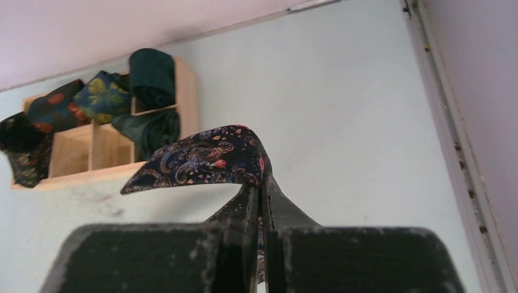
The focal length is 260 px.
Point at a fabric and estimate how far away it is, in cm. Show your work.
Pixel: (54, 114)
Edge pixels: (52, 91), (63, 130)
Size in the image = √((63 − 52)² + (130 − 91)²) = 41 px
Real size ≈ 6.0 cm
Distance from the camera = focal length × real size ÷ size in the image = 260 × 6.0 ÷ 41 = 38.0 cm
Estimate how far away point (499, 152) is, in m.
0.29
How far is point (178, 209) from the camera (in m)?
0.40
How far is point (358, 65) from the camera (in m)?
0.38
